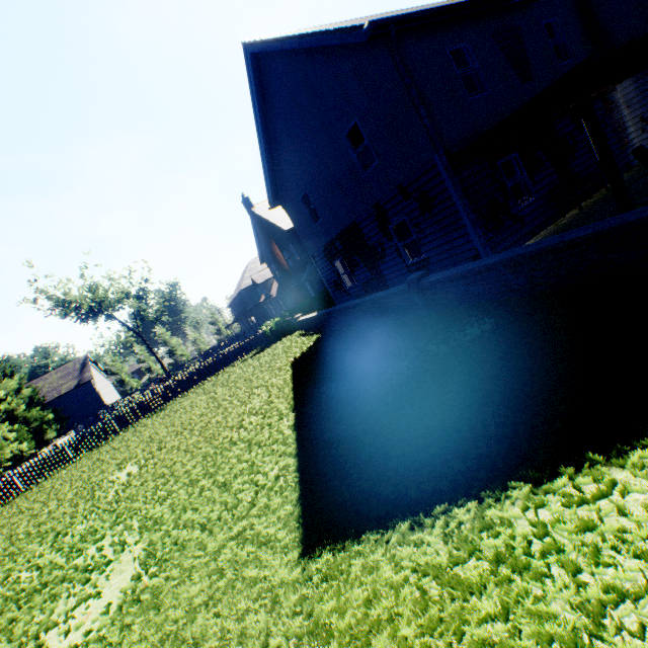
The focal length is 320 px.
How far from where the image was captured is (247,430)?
704 centimetres

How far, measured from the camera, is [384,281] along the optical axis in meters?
13.5

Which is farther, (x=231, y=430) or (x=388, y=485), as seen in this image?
(x=231, y=430)

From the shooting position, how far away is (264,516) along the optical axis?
3.70 m

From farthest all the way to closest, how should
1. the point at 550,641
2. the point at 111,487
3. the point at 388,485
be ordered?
1. the point at 111,487
2. the point at 388,485
3. the point at 550,641

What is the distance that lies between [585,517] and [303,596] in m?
2.05

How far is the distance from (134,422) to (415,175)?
20.9m

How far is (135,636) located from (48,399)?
196 feet

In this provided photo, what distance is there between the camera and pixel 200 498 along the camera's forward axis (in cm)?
506

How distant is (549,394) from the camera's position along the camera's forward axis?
3.21 m

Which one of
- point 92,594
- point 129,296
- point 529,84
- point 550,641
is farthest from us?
point 129,296

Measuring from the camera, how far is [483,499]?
2535mm

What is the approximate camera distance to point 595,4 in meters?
11.8

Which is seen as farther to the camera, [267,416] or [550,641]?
[267,416]

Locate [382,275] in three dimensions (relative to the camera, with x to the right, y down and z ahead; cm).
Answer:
(242, -200, 1346)

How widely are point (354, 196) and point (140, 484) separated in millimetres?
11318

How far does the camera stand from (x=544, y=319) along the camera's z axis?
15.3 ft

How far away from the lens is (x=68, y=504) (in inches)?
359

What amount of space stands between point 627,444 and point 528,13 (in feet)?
48.8

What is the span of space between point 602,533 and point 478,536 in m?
0.70

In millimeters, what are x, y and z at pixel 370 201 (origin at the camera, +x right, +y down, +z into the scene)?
(1698, -4498, 11945)

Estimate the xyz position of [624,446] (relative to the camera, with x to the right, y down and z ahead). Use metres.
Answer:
(2.10, 0.85, 2.26)

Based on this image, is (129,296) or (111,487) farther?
(129,296)
